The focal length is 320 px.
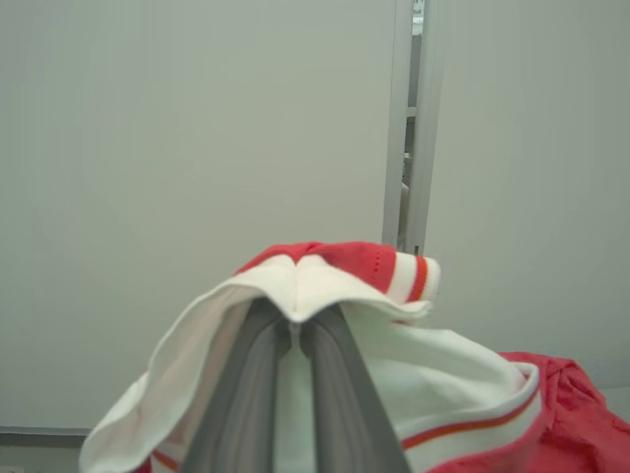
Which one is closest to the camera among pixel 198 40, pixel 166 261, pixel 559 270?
pixel 198 40

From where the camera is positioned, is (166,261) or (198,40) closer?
(198,40)

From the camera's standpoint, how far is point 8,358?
22.31 inches

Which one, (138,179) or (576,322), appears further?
(576,322)

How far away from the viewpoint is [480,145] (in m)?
0.558

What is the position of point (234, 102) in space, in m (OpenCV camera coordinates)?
(-0.130, -0.218, 0.510)

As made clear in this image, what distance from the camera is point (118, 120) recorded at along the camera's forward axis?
1.615 feet

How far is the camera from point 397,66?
20.59 inches

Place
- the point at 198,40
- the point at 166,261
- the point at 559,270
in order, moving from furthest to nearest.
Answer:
the point at 559,270, the point at 166,261, the point at 198,40

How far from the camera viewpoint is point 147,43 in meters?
0.469

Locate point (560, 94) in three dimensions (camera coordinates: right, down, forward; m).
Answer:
(0.401, -0.231, 0.548)

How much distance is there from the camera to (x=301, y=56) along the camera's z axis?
19.88 inches

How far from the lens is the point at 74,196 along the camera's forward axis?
0.513 meters

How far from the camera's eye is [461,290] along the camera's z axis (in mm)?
626

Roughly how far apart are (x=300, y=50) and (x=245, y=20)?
95 millimetres

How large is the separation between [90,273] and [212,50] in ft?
1.459

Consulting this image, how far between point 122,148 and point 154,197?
3.71 inches

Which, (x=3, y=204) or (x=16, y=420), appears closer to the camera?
(x=3, y=204)

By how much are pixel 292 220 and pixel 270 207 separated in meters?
0.045

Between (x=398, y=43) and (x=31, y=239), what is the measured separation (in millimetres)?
711

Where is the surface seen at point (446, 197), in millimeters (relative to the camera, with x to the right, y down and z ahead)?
(227, -67, 580)

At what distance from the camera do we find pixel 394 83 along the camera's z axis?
1.737ft

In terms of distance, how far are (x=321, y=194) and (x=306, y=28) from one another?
0.262 metres
